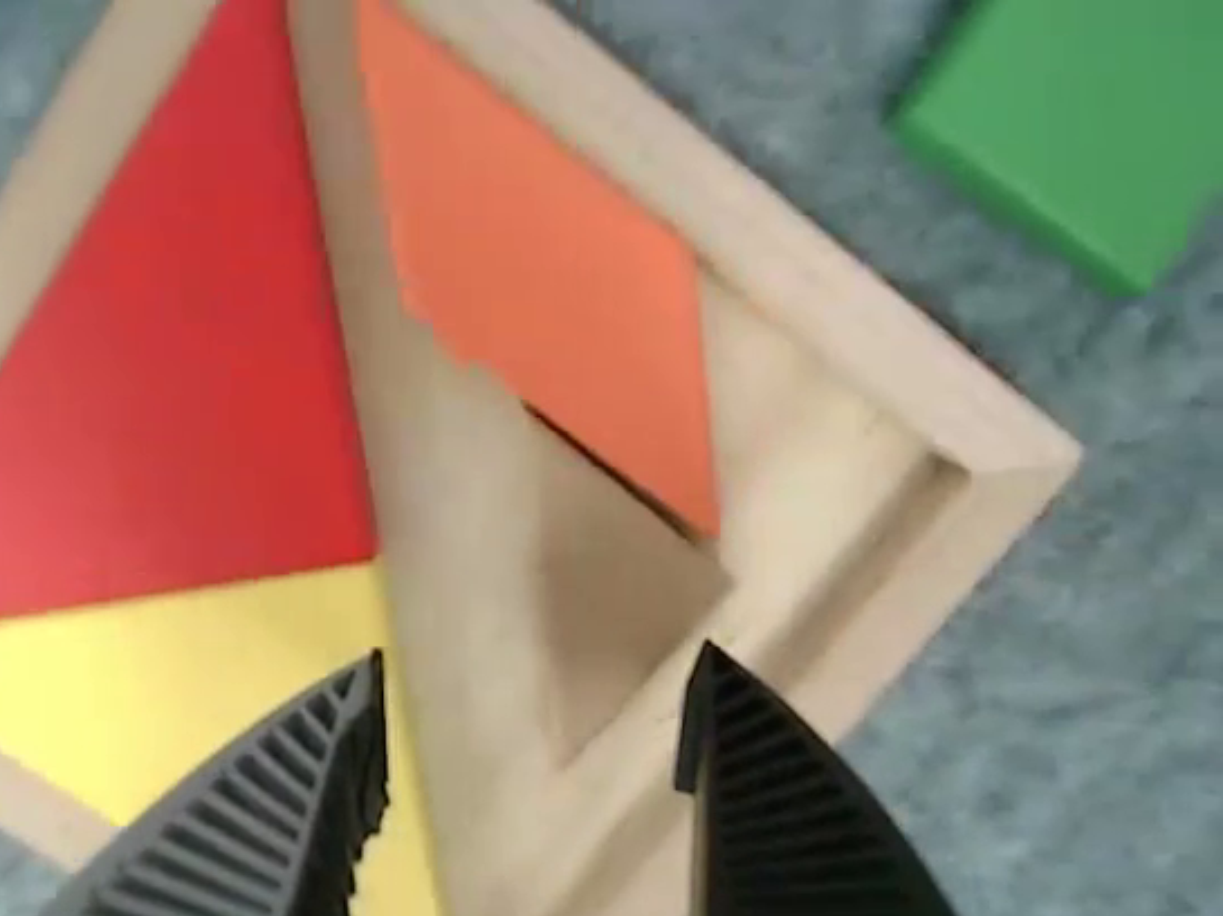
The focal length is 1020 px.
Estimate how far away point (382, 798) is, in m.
0.114
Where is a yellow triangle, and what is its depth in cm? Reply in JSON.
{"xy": [155, 699], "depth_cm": 13.0}
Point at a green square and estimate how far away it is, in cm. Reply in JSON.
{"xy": [1076, 113], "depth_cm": 11.1}
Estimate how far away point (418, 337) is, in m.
0.123
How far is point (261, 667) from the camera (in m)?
0.129
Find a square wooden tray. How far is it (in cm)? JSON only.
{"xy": [876, 360], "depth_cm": 12.2}
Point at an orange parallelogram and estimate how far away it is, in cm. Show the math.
Pixel: (537, 295)
Endpoints: (464, 358), (608, 180)
Size in the image = √((608 − 464)² + (358 − 180)²) = 229 px
True size ≈ 2.6 cm
Distance from the camera = focal length × true size ÷ size in the image = 1020 × 2.6 ÷ 229 = 11.6 cm
